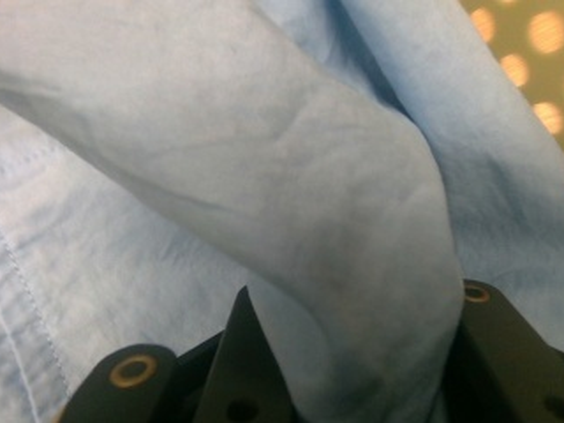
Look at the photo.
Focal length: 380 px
(1) Say the depth of pixel (425, 376).
[A] 0.067 m
[B] 0.034 m
Solution: [A]
(2) Say the depth of pixel (536, 99).
[A] 0.053 m
[B] 0.078 m
[C] 0.116 m
[D] 0.171 m
Solution: [C]
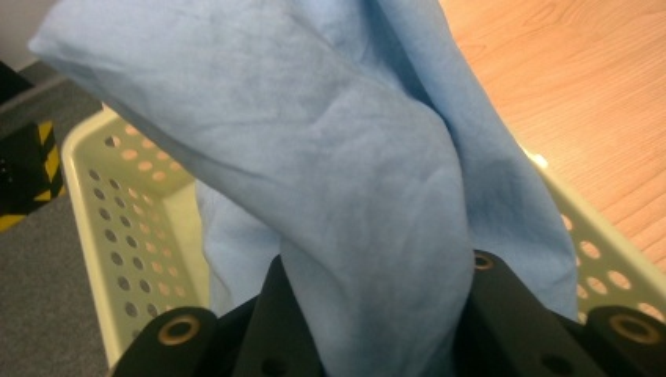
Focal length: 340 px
(3) Say the depth of pixel (603, 101).
[A] 0.968 m
[B] 1.920 m
[C] 0.246 m
[D] 0.488 m
Solution: [C]
(4) Say the depth of pixel (599, 52).
[A] 0.159 m
[B] 0.431 m
[C] 0.708 m
[D] 0.262 m
Solution: [D]
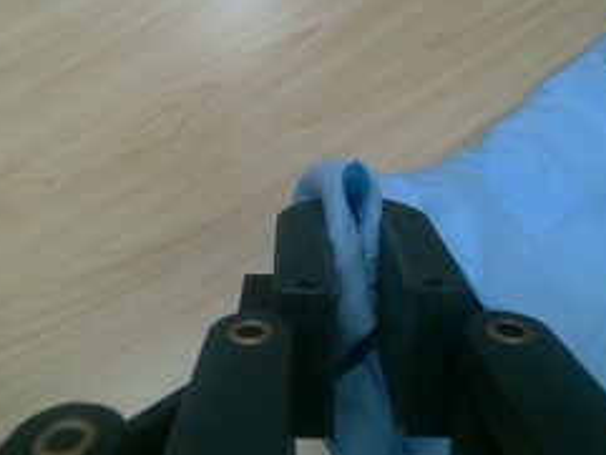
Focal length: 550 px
(5) Say the depth of pixel (428, 169).
[A] 0.147 m
[B] 0.264 m
[C] 0.081 m
[D] 0.045 m
Solution: [B]
(6) Say the depth of pixel (368, 187).
[A] 0.056 m
[B] 0.121 m
[C] 0.026 m
Solution: [B]
